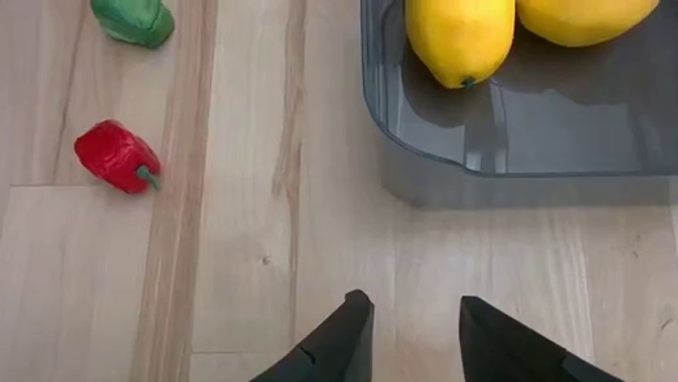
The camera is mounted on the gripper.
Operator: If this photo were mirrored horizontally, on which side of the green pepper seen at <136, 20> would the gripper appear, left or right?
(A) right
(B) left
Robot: (B) left
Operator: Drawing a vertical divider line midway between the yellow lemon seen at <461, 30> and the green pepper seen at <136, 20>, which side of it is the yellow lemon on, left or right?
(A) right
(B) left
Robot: (A) right
